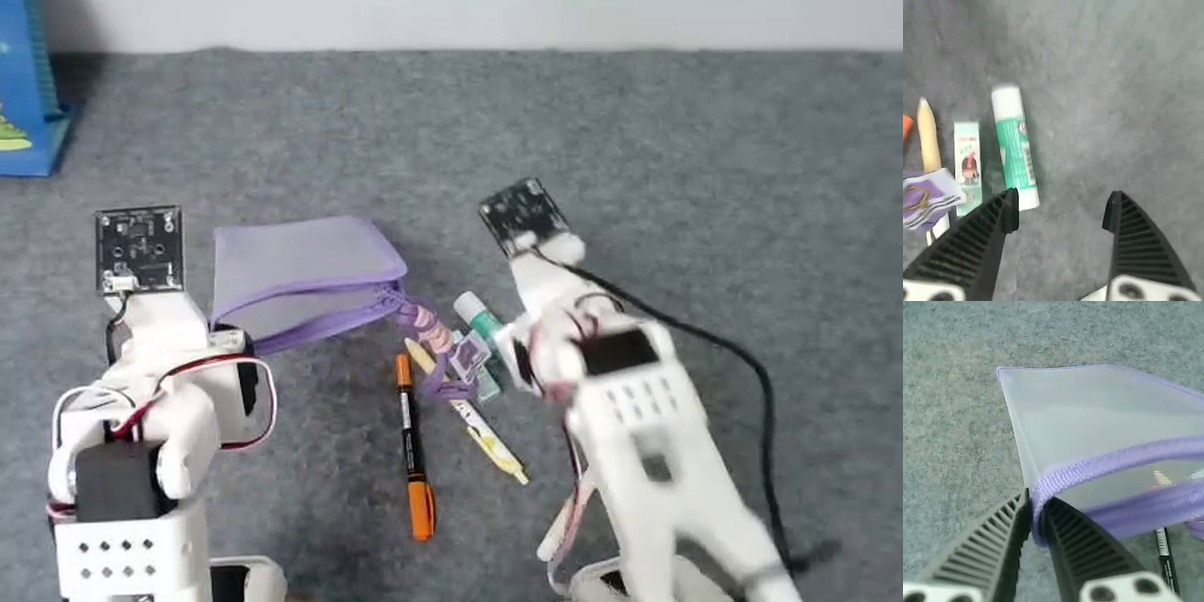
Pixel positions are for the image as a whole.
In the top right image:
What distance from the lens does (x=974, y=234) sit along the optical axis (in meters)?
0.098

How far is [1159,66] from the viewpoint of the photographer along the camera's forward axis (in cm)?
23.5

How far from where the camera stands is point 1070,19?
0.745ft

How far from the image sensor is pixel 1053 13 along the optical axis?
0.740ft

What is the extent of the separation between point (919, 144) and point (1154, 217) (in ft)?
0.578

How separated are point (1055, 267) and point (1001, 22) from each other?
7.27 inches

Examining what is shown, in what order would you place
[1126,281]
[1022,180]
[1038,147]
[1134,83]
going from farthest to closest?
1. [1134,83]
2. [1038,147]
3. [1022,180]
4. [1126,281]

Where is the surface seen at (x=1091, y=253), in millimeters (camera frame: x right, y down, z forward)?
(27, 73, 201)

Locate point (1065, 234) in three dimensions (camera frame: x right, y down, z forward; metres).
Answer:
(0.008, 0.059, 0.200)

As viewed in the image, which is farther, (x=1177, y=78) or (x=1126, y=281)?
(x=1177, y=78)

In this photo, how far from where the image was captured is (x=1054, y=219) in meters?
0.200

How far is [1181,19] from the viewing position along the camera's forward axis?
0.247 metres

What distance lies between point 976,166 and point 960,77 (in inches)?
2.74

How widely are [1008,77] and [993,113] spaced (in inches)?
1.18

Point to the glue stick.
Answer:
[1014, 147]

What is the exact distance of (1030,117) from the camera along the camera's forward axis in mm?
208

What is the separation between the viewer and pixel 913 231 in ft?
0.597

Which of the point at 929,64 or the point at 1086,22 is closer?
the point at 929,64
